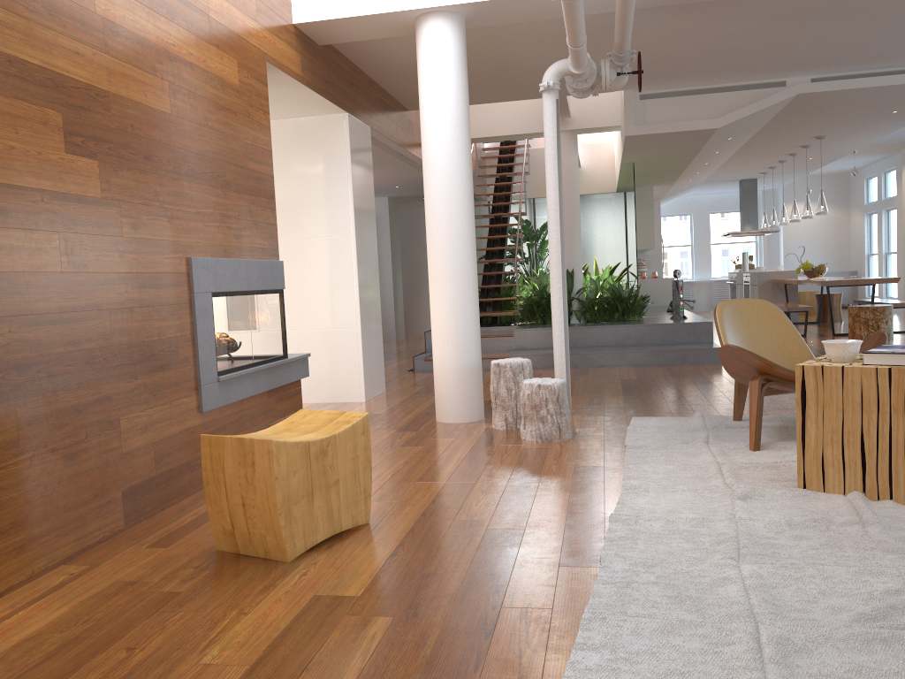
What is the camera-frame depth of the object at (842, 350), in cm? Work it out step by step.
Edge pixels: (822, 342), (862, 342)
Real size parallel to the image plane ≈ 16.5 cm
Size in the image = 862 - 822 = 40 px
Focal length ≈ 780 px
Distance = focal length * real size / size in the image = 780 * 16.5 / 40 = 321.8 cm
